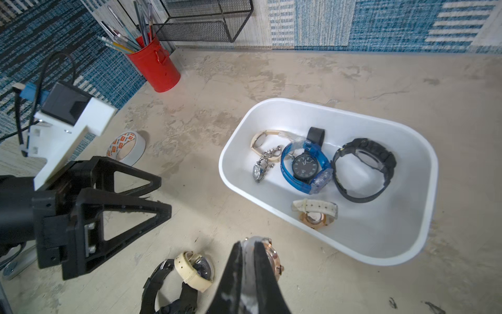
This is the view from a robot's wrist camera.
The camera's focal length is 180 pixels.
Edge to edge, the blue translucent watch at (319, 181) spans 78 millimetres.
In camera coordinates, the blue translucent watch at (319, 181) has a depth of 241 millimetres.
